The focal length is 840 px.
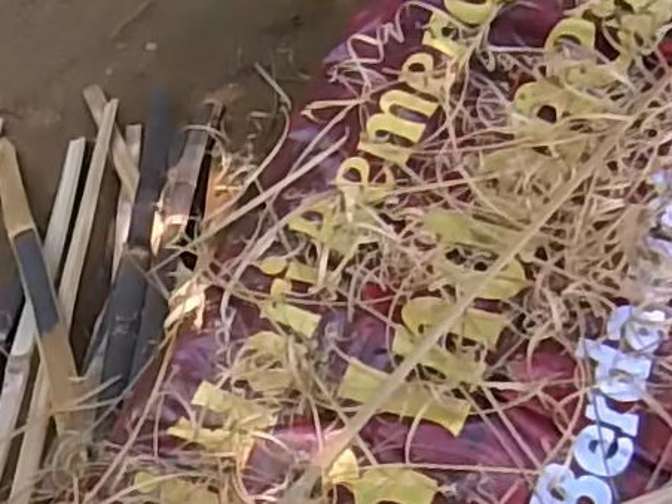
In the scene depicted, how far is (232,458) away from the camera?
2.114 ft

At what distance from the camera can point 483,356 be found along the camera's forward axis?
68.3 cm

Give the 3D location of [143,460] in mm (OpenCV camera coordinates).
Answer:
(-150, 162, 639)

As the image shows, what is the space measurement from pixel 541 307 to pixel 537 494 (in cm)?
15.0

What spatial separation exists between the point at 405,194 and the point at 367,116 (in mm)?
107

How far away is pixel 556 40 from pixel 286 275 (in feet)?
1.237

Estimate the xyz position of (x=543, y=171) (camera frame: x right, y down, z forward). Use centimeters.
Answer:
(18.5, -7.2, 77.6)

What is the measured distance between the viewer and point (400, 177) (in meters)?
0.795

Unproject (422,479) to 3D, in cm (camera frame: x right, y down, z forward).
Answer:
(6.4, 17.2, 63.8)

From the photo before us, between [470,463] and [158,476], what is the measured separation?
0.791 feet

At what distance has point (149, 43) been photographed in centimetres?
147.0

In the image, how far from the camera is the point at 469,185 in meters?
0.768

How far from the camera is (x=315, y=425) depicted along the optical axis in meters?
0.659

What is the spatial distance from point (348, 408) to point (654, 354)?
0.252m

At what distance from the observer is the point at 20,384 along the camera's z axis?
103.0 cm

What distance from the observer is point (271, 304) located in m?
0.720

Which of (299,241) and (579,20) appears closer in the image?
(299,241)

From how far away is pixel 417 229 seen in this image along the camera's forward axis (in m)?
0.764

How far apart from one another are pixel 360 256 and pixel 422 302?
0.231ft
